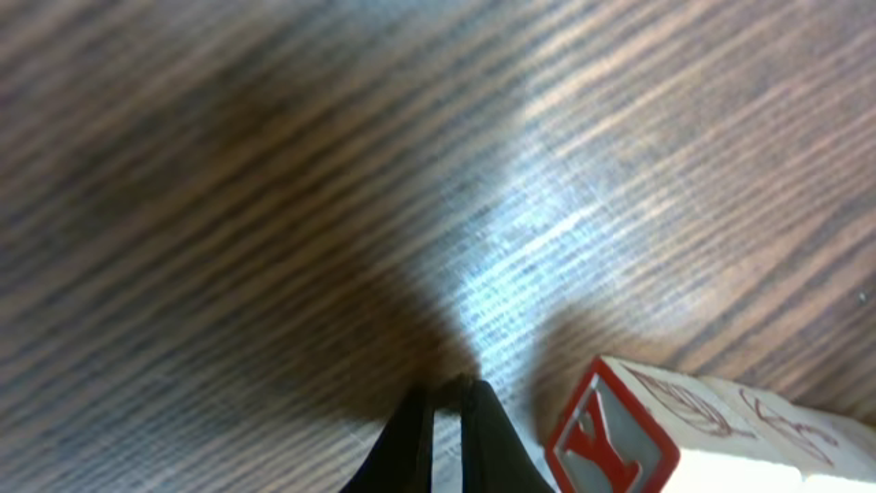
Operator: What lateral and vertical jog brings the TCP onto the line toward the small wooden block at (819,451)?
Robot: Right: 7.9 cm / down: 0.5 cm
